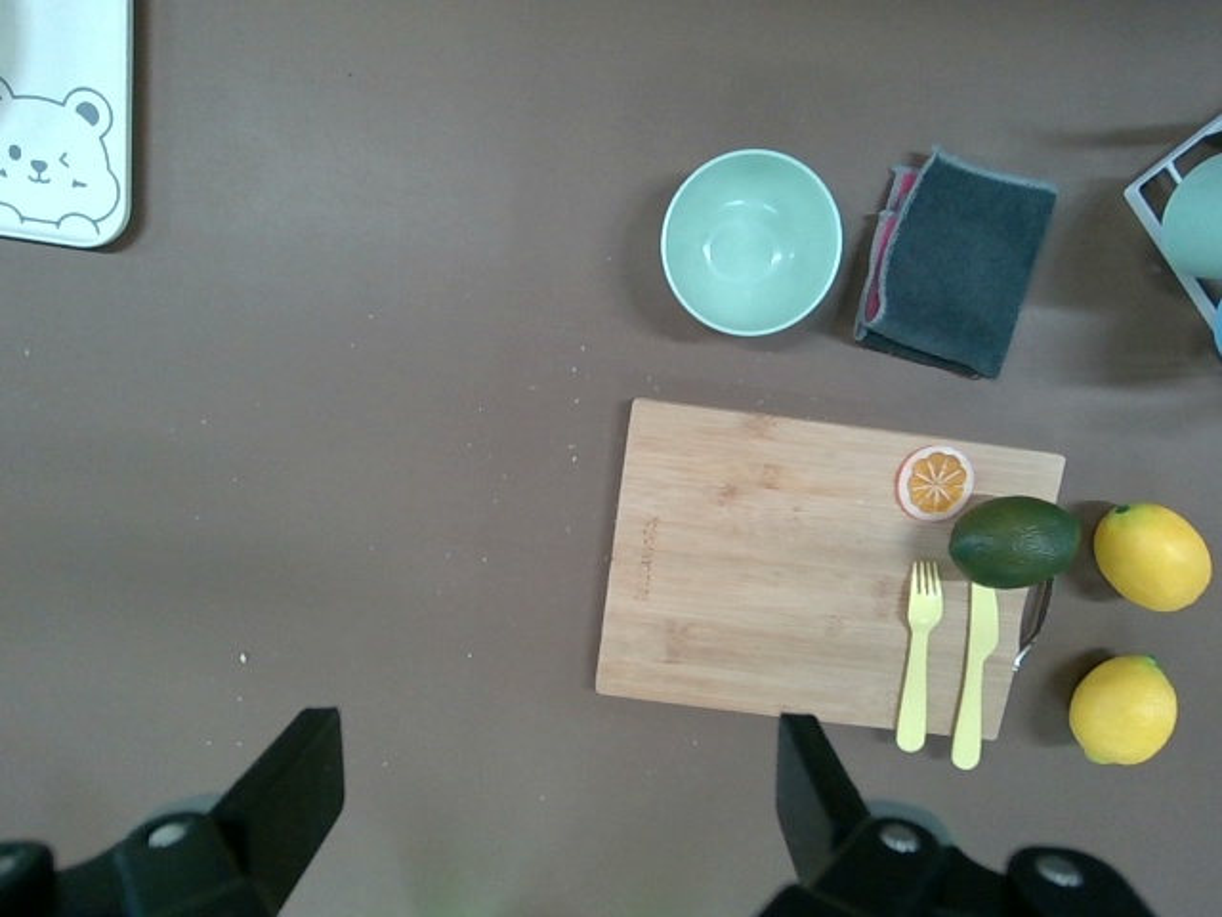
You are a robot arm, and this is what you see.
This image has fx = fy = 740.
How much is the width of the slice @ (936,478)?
57 mm
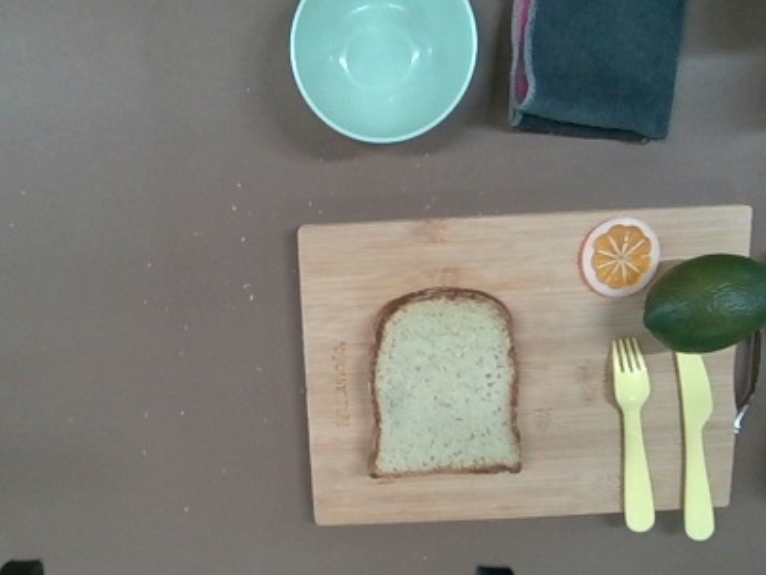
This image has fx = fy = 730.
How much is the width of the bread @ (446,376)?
111 mm
